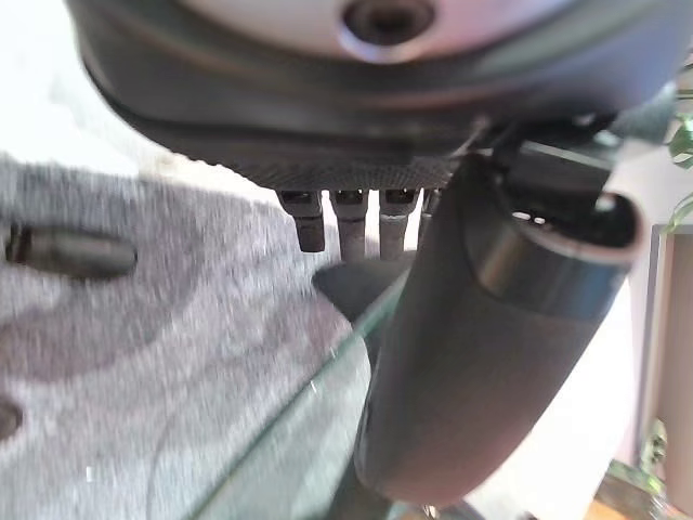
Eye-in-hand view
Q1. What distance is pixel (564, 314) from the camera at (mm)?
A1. About 60 mm

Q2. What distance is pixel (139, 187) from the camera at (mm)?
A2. About 475 mm

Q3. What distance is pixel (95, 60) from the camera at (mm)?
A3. About 52 mm

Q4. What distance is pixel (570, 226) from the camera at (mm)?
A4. About 63 mm

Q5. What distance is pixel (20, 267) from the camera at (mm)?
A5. About 409 mm

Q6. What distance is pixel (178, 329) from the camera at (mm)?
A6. About 532 mm

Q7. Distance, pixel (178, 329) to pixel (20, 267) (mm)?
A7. About 207 mm

